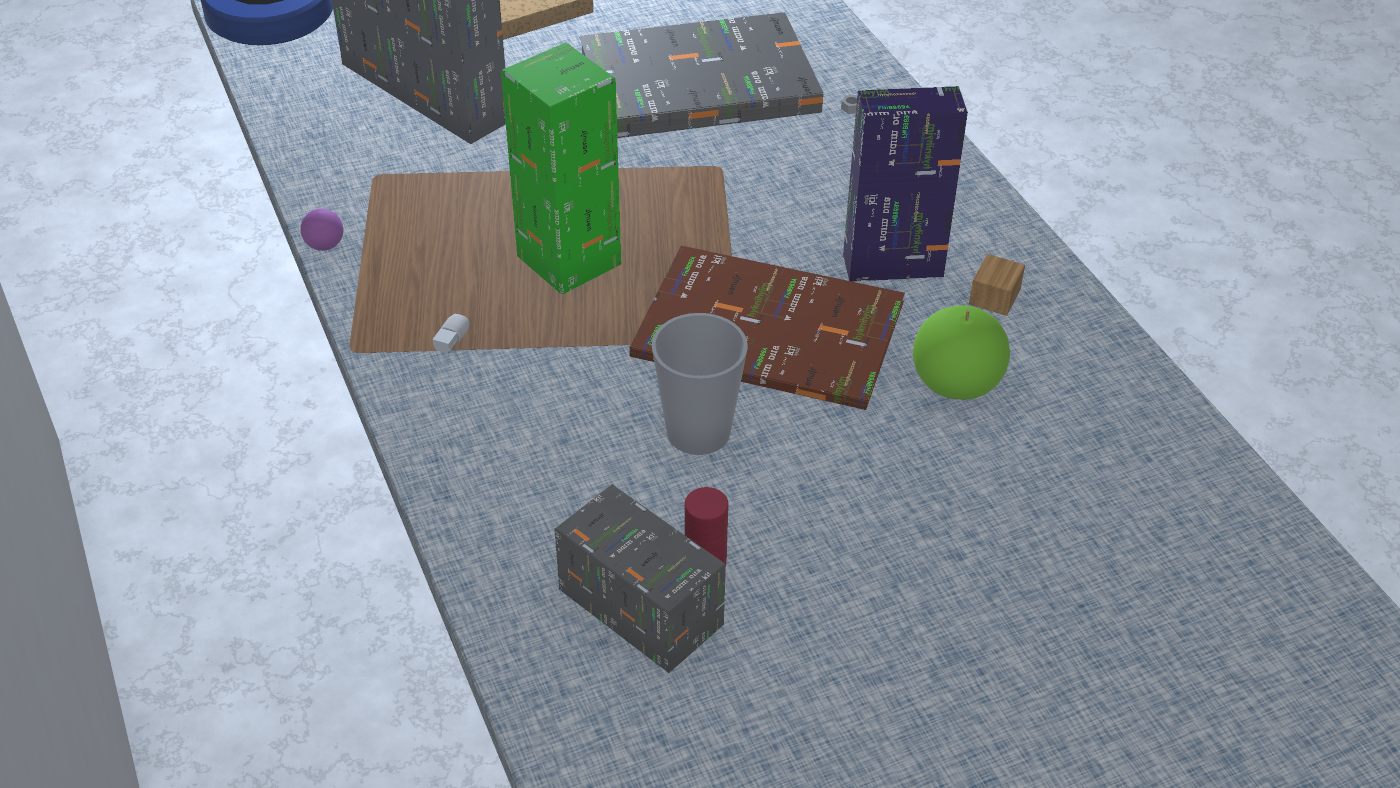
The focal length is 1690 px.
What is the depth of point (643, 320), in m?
1.523
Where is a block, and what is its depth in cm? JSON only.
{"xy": [996, 284], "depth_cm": 153.4}
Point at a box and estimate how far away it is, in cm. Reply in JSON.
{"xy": [640, 577], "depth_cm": 123.2}
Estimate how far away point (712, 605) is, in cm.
126.1
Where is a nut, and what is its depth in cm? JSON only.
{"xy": [849, 104], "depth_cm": 176.7}
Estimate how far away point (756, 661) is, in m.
1.271
